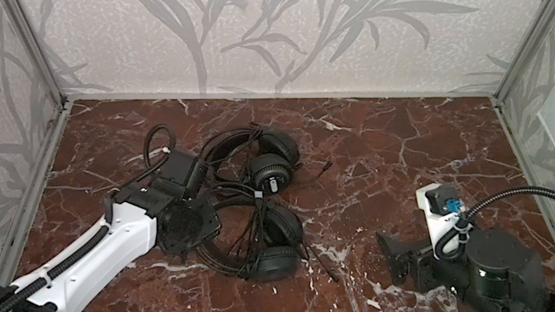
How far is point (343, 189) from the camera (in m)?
1.055
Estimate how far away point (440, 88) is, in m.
1.281
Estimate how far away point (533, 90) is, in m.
1.163
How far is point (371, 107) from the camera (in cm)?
122.5
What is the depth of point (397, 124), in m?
1.185
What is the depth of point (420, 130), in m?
1.170
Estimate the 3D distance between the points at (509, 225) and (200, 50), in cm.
81.7
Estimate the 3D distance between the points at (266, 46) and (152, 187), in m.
0.591
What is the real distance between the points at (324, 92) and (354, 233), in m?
0.440
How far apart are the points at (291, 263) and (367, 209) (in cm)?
25.3
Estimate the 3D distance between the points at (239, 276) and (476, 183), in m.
0.593
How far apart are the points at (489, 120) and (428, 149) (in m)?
0.203
